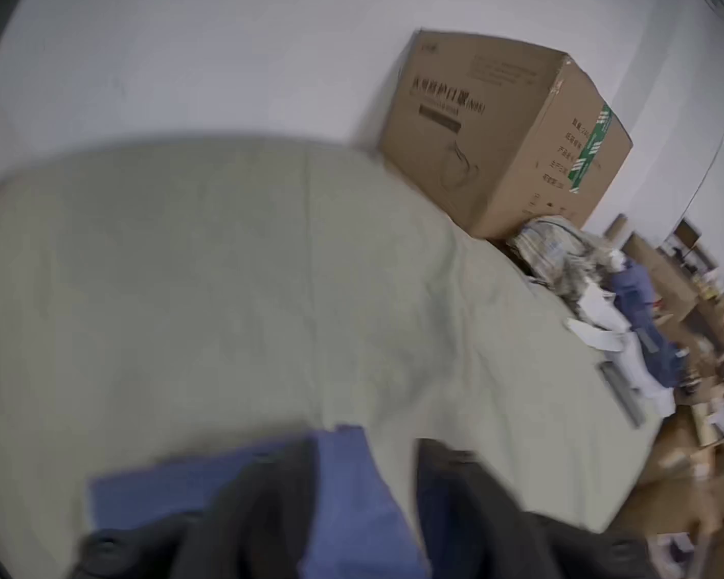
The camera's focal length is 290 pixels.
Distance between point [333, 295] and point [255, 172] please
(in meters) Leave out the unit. 0.402
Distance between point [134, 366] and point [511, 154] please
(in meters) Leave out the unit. 0.732
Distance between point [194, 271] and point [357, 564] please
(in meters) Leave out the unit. 0.359
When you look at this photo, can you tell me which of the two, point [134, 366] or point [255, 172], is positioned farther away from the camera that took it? point [255, 172]
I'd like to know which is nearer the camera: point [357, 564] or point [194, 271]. point [357, 564]
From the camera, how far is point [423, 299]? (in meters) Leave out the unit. 0.412
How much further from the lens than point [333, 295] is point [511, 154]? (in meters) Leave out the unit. 0.174
